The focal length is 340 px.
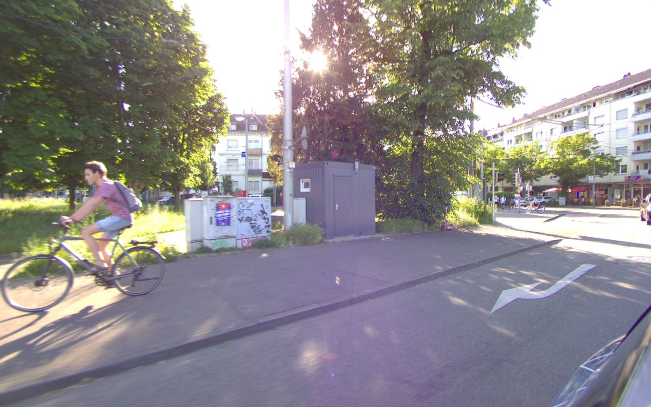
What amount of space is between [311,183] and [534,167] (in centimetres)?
6125

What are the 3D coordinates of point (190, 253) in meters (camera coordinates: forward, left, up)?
(8.17, 3.18, -1.26)

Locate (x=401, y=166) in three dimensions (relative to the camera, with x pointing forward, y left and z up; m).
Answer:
(16.93, -4.05, 1.61)

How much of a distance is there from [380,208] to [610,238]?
8638 millimetres

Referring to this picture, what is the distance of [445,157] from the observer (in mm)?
15874

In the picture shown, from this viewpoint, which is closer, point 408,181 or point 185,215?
point 185,215

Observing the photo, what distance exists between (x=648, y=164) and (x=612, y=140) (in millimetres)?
5929

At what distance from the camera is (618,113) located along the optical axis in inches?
2036

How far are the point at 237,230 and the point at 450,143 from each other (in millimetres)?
10694

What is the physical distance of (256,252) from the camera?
8339 millimetres

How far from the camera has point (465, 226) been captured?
52.6 feet

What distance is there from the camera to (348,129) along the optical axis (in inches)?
720

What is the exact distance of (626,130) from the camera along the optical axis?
166 ft

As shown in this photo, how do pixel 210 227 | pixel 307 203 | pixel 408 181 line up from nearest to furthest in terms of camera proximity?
pixel 210 227, pixel 307 203, pixel 408 181

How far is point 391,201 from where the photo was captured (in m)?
16.3

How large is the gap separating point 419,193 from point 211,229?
10.4 m

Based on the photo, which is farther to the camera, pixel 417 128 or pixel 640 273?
pixel 417 128

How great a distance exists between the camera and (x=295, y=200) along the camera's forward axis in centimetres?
1197

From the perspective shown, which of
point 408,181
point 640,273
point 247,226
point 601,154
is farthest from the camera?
point 601,154

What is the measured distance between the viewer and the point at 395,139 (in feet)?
50.2

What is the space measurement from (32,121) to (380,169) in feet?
49.4

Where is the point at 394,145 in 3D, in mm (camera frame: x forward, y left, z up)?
(17821, -3899, 2745)

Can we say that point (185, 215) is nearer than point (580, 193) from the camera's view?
Yes
